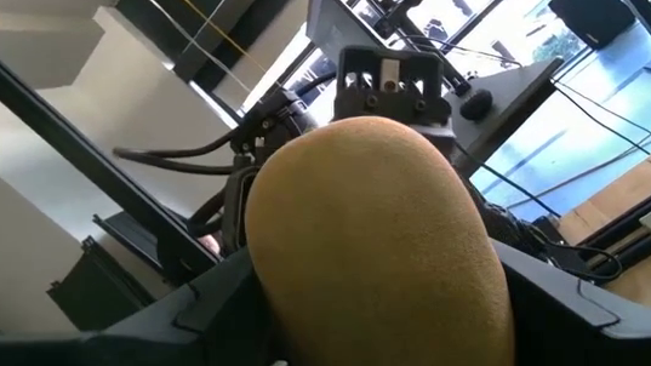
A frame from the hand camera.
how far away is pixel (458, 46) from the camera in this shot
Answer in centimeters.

340.2 cm.

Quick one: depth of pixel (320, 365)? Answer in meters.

0.072 m.

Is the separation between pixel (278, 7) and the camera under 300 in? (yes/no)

Yes.

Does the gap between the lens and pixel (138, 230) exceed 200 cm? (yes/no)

Yes.

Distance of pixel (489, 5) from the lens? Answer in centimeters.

324.3 cm.

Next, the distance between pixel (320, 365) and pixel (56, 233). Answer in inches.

115.8 in.

